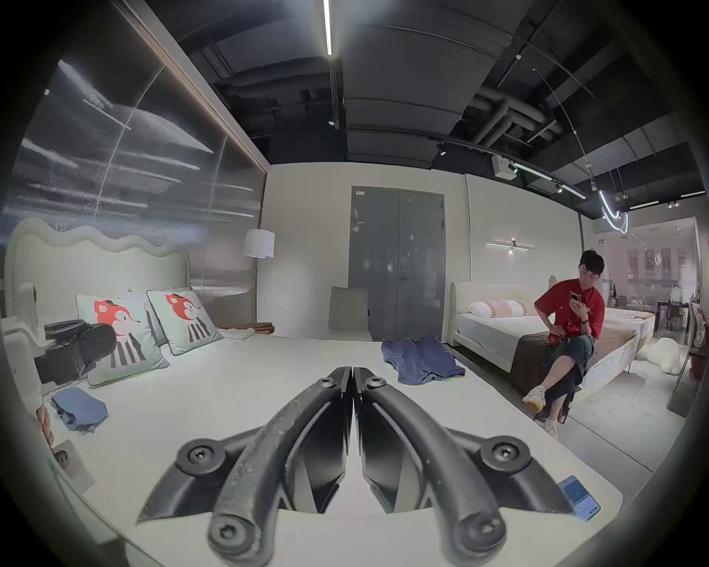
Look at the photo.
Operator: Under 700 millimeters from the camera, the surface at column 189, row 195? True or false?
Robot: False
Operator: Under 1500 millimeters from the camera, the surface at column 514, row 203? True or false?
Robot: False
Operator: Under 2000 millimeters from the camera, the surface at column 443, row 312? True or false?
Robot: False
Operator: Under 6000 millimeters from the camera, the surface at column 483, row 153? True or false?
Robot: True
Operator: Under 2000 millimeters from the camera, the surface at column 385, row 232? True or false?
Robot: False
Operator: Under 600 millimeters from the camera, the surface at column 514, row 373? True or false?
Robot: False
